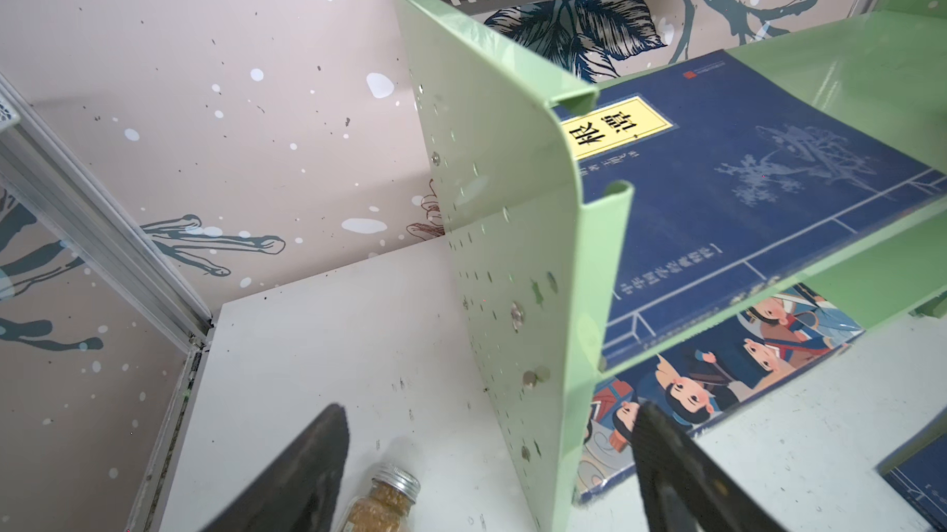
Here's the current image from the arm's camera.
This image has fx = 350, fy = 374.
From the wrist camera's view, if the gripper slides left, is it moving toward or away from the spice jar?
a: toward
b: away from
a
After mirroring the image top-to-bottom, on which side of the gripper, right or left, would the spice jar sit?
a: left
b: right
a
